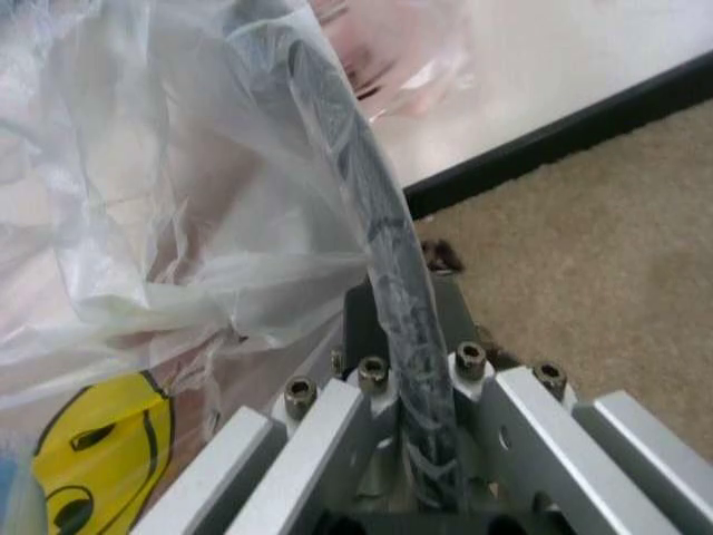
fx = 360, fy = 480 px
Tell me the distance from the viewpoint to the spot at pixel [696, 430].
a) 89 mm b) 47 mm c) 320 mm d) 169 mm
c
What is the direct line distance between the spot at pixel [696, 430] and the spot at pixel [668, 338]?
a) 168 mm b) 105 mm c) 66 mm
c
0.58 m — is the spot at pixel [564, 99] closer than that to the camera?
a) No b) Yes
b
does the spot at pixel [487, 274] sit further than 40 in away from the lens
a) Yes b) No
b
